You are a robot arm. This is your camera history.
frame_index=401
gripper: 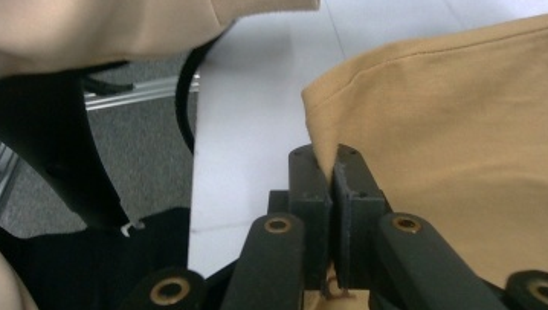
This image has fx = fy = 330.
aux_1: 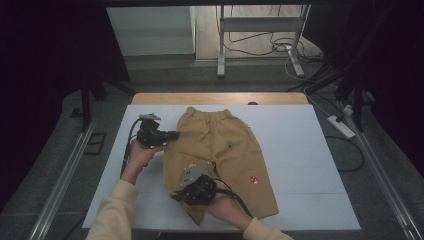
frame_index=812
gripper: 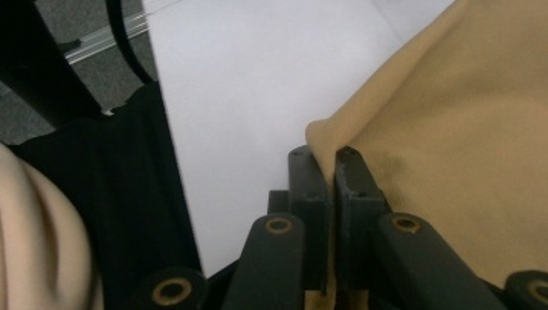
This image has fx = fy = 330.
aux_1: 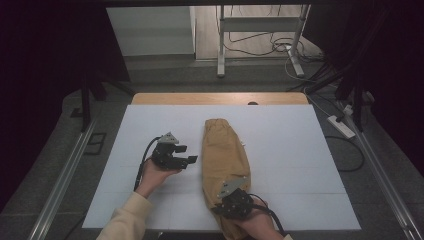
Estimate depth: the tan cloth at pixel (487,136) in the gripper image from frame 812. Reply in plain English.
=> Around 0.098 m.
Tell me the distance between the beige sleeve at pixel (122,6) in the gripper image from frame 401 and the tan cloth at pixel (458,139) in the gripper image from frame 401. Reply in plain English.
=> About 0.205 m.
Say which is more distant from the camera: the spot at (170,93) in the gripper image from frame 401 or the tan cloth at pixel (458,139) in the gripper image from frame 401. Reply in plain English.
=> It would be the spot at (170,93) in the gripper image from frame 401.
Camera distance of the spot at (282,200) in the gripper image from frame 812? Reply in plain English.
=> The spot at (282,200) in the gripper image from frame 812 sits about 0.089 m away.
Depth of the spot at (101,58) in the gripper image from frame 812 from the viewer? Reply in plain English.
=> About 1.081 m.
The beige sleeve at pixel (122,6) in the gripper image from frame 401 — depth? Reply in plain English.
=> Around 0.198 m.
